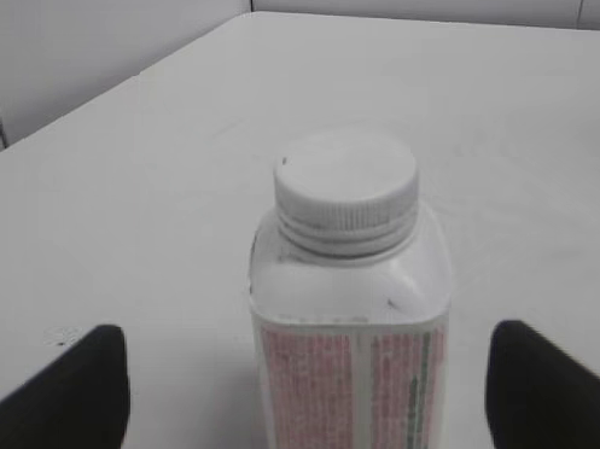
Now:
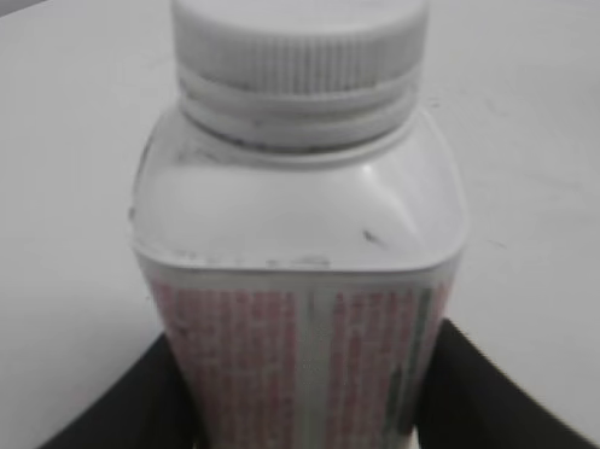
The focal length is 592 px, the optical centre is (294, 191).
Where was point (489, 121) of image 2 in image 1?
[496, 165]
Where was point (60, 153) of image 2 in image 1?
[153, 220]
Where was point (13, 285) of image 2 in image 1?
[137, 326]
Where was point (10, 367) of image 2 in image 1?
[145, 385]
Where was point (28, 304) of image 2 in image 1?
[149, 340]
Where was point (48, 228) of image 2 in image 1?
[154, 281]
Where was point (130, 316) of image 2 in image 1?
[222, 345]
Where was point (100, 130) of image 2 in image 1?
[181, 197]
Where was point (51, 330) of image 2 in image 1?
[168, 357]
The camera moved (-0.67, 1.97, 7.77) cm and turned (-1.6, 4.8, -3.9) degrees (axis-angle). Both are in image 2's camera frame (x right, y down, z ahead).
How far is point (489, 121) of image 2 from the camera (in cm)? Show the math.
Match in image 1: (496, 165)
Lens distortion: small
Corrected for the turn = (496, 165) rotated by (1.6, -4.8, 3.9) degrees = (444, 161)
Disparity in x = 444 - 489 = -45 px
Pixels from centre = 444 - 294 = 150 px
Depth = (focal length · move right - pixels from centre · move ahead) / disparity = (592 · (-0.67) - 150 · 7.77) / (-45) = (-396.64 - 1165.5) / (-45) = -1562.14 / (-45) = 34.7 cm
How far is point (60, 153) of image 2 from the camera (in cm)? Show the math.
Match in image 1: (153, 220)
Lens distortion: small
Corrected for the turn = (153, 220) rotated by (1.6, -4.8, 3.9) degrees = (98, 192)
Disparity in y = 192 - 153 = 39 px
Pixels from centre = 192 - 191 = 1 px
Depth = (focal length · move down - pixels from centre · move ahead) / disparity = (592 · 1.97 - 1 · 7.77) / 39 = (1166.24 - 7.77) / 39 = 1158.47 / 39 = 29.7 cm
